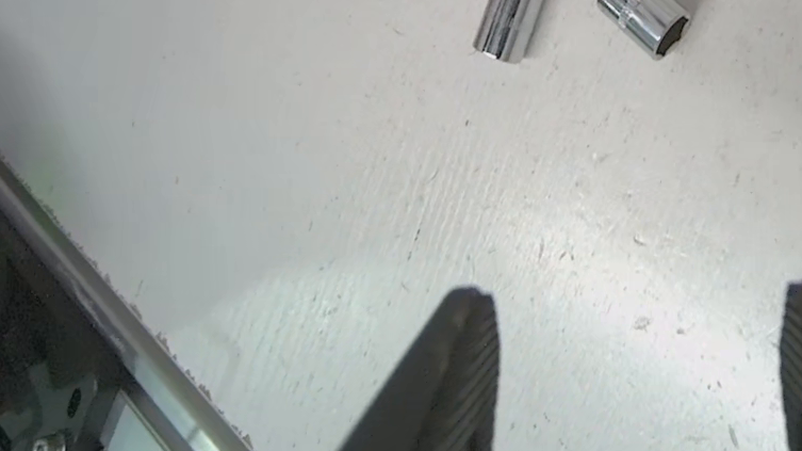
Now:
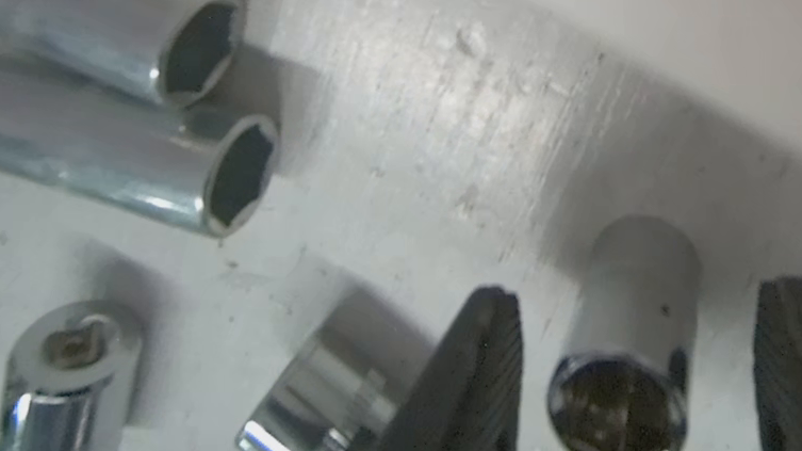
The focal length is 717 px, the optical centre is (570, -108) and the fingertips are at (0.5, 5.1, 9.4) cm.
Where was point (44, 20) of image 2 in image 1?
out of view
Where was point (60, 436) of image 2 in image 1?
[521, 10]
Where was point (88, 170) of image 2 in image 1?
out of view
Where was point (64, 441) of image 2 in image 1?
[522, 13]
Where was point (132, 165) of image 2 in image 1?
out of view
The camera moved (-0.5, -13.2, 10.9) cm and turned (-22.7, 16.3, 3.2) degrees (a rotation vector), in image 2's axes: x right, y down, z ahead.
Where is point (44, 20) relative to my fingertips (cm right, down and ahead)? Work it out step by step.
In image 1: out of view, so can't triangulate
Estimated depth ≈ 10.1 cm
Right of the camera = (x - centre x) · depth / focal length = (44 - 570) · 10.1 / 717 = -7.4 cm
Down from the camera = (y - centre y) · depth / focal length = (20 - (-108)) · 10.1 / 717 = 1.8 cm
Offset = (right, down, depth) - fingertips = (-7.4, 1.8, 10.1) - (0.5, 5.1, 9.4) = (-7.9, -3.3, 0.7) cm
Between the fingers? no
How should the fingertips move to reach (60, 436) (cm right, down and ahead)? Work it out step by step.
In image 1: (521, 10)
Lens distortion: small
Corrected for the turn = (521, 10) rotated by (22.7, -16.3, -3.2) degrees = (300, -273)
Disparity in y = -273 - 436 = -709 px
Pixels from centre = -273 - (-108) = -165 px
Depth = (focal length · move down - pixels from centre · move ahead) / disparity = (717 · (-13.2) - (-165) · 10.9) / (-709) = (-9464.4 - (-1798.5)) / (-709) = -7665.9 / (-709) = 10.8 cm
Right of the camera ≈ -7.8 cm
Down from the camera ≈ 7.7 cm
Offset = (right, down, depth) - fingertips = (-7.8, 7.7, 10.8) - (0.5, 5.1, 9.4) = (-8.3, 2.6, 1.4) cm
Between the fingers? no
